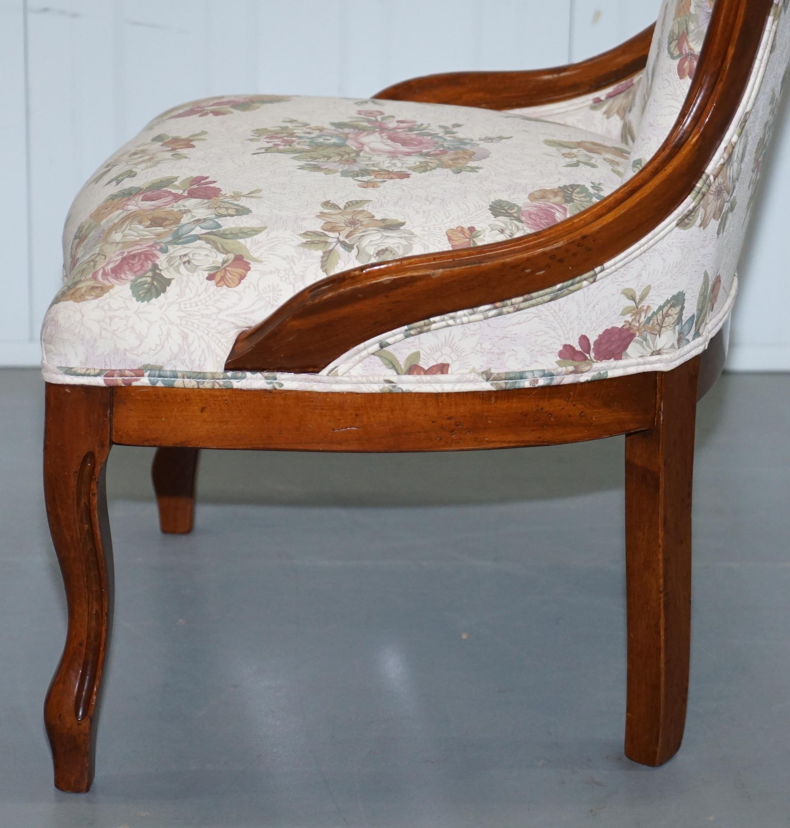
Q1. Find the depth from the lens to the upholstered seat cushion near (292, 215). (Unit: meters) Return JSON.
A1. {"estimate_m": 1.25}

